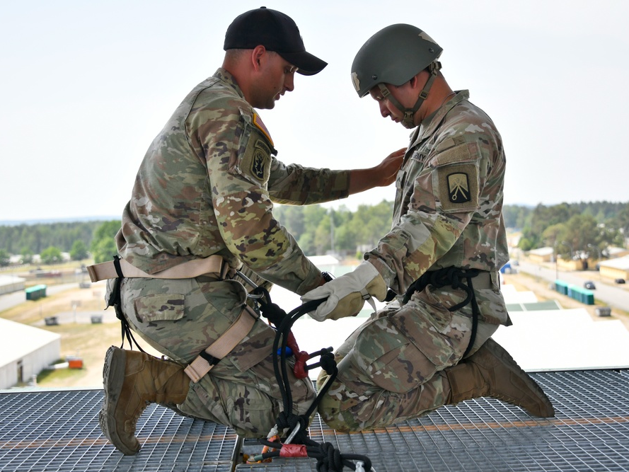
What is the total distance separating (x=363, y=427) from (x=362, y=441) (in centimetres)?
5

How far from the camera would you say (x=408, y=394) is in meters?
2.47

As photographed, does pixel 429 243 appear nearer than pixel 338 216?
Yes

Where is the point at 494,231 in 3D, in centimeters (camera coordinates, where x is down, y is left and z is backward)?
(-2, -73, -257)

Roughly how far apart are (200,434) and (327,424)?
0.50 metres

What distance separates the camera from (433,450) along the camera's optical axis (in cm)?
228

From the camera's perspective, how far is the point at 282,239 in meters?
2.23

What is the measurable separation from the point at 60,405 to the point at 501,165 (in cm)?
226

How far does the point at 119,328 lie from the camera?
44021 mm

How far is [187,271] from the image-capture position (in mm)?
2290

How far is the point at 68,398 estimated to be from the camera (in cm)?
313

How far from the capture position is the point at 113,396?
2213 millimetres

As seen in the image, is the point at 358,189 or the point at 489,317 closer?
the point at 489,317

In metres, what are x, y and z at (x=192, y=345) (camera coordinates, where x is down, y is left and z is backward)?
(0.39, 0.44, -2.30)

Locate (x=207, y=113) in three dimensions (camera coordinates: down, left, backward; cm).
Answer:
(-43, 37, -223)

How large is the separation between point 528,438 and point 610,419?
430 millimetres

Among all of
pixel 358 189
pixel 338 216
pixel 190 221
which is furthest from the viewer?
pixel 338 216

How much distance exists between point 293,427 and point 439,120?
1.32m

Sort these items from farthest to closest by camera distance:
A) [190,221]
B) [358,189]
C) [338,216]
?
[338,216] → [358,189] → [190,221]

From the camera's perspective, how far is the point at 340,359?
2.70 metres

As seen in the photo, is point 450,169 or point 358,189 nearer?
point 450,169

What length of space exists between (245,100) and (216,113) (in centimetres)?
24

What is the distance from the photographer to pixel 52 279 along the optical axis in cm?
4602
